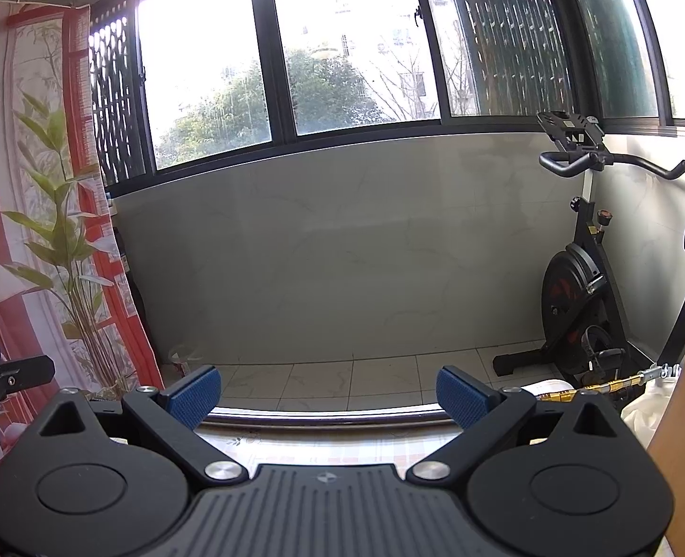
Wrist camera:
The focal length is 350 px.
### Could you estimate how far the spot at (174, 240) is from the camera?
The spot at (174, 240) sits 158.5 centimeters from the camera.

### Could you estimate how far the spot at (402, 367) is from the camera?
The spot at (402, 367) sits 156.7 centimeters from the camera.

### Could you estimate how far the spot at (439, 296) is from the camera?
The spot at (439, 296) sits 153.5 centimeters from the camera.

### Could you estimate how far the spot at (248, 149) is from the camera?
The spot at (248, 149) sits 154.1 centimeters from the camera.

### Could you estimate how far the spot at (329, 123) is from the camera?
The spot at (329, 123) sits 149.5 centimeters from the camera.

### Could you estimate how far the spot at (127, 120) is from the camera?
The spot at (127, 120) sits 157.6 centimeters from the camera.

